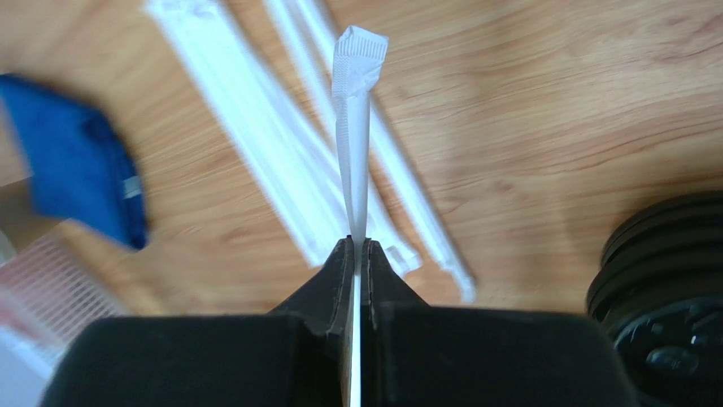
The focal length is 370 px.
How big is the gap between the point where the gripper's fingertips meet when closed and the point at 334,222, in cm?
17.0

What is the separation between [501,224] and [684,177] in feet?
0.326

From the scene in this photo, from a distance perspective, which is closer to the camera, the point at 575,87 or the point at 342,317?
the point at 342,317

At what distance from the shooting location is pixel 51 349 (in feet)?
1.673

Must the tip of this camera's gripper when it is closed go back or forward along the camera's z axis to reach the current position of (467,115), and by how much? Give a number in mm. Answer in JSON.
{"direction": "forward", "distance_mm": 74}

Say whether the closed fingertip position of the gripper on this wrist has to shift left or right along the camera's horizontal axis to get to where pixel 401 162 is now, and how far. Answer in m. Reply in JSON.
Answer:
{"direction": "right", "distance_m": 0.032}

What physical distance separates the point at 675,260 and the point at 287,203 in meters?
0.268

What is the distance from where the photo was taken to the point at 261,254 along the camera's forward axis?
40.0cm

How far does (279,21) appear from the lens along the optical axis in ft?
0.798

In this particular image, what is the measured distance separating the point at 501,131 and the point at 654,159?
0.260 feet

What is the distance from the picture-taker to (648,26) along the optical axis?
16.7 cm

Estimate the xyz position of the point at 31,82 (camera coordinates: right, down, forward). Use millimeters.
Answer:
(-380, -140, 422)

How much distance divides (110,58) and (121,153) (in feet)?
0.312

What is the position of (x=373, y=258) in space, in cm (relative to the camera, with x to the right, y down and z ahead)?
(0.5, 1.8, 11.5)

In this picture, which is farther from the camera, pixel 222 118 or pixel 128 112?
pixel 128 112

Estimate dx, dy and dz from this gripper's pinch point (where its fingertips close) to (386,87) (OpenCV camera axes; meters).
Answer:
(0.020, -0.092, 0.088)

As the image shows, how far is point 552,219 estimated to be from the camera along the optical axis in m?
0.235

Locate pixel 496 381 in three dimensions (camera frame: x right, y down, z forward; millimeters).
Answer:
(12, 15, 30)

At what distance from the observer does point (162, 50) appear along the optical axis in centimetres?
30.7

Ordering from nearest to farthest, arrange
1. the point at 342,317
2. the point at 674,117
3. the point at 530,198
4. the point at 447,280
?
the point at 342,317
the point at 674,117
the point at 530,198
the point at 447,280

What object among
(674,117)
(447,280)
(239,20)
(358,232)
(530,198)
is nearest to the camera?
(358,232)

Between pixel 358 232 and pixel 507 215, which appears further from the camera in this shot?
pixel 507 215

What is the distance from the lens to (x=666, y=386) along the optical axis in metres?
0.172

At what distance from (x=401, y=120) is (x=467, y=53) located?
0.059m

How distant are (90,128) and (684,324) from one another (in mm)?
485

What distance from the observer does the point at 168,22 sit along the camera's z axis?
285 mm

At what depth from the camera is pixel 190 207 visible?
1.356ft
